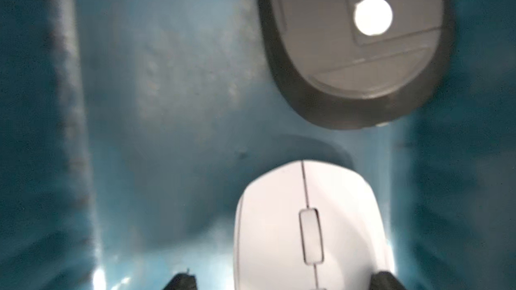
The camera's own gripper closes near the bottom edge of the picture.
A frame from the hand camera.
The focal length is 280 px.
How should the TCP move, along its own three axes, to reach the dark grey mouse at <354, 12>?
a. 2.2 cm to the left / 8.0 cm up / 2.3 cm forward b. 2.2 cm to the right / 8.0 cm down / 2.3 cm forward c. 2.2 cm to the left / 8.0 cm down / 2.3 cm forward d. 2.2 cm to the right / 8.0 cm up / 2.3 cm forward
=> d. 2.2 cm to the right / 8.0 cm up / 2.3 cm forward
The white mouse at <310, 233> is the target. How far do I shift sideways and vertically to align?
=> 1.1 cm to the right / 1.7 cm up
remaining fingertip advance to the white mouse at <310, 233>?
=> 0.6 cm
